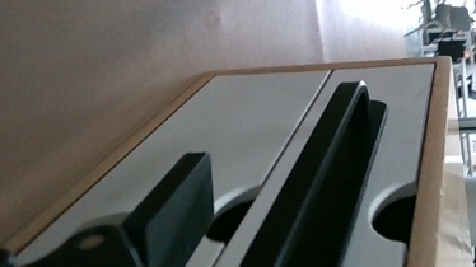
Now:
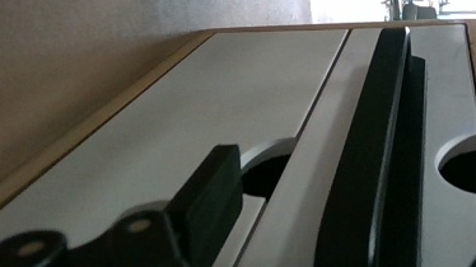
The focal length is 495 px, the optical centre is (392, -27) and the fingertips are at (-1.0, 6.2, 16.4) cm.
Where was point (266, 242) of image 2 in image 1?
out of view
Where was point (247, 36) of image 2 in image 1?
[241, 79]
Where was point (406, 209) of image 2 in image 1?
[329, 257]
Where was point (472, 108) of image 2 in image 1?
[415, 155]
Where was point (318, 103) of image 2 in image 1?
[287, 150]
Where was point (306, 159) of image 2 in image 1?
[262, 207]
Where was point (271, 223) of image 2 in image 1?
[225, 266]
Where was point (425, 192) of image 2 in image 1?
[351, 241]
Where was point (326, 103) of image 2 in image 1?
[292, 150]
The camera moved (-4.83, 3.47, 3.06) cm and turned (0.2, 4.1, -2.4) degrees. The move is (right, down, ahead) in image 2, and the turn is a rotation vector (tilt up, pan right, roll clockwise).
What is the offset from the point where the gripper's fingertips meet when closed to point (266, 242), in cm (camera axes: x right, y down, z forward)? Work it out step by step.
Match in image 1: out of view, so can't triangulate
Depth ≈ 16.3 cm
Right of the camera ≈ -4.2 cm
Down from the camera ≈ 9.0 cm
Offset = (right, down, depth) - fingertips = (-4.2, 9.0, 16.3) - (-1.0, 6.2, 16.4) = (-3.2, 2.8, -0.1) cm
Between the fingers? no
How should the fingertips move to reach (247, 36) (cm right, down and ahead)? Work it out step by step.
Match in image 1: (241, 79)
Lens distortion: small
Corrected for the turn = (241, 79) rotated by (-0.2, -4.1, 2.4) degrees = (197, 76)
Disparity in x = 197 - 247 = -50 px
Pixels from centre = 197 - 392 = -195 px
Depth = (focal length · move right - pixels from centre · move ahead) / disparity = (495 · (-4.83) - (-195) · 3.06) / (-50) = (-2390.85 - (-596.7)) / (-50) = -1794.15 / (-50) = 35.9 cm
Right of the camera = (x - centre x) · depth / focal length = (247 - 392) · 35.9 / 495 = -10.5 cm
Down from the camera = (y - centre y) · depth / focal length = (36 - (-27)) · 35.9 / 495 = 4.6 cm
Offset = (right, down, depth) - fingertips = (-10.5, 4.6, 35.9) - (-1.0, 6.2, 16.4) = (-9.5, -1.6, 19.5) cm
Between the fingers? no
